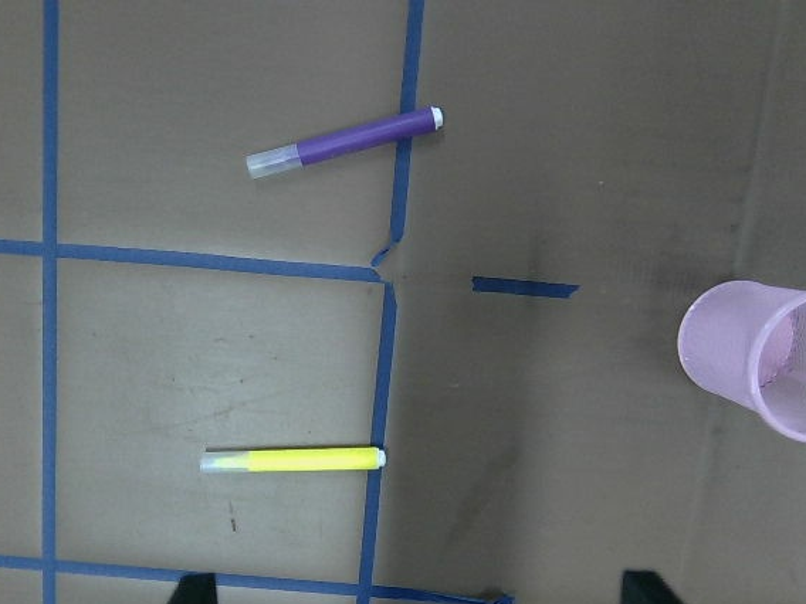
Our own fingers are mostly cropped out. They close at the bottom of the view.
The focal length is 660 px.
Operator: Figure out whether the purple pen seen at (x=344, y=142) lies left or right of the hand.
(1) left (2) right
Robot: 1
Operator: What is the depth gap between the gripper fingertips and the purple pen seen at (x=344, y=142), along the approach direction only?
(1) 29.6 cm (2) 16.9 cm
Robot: 1
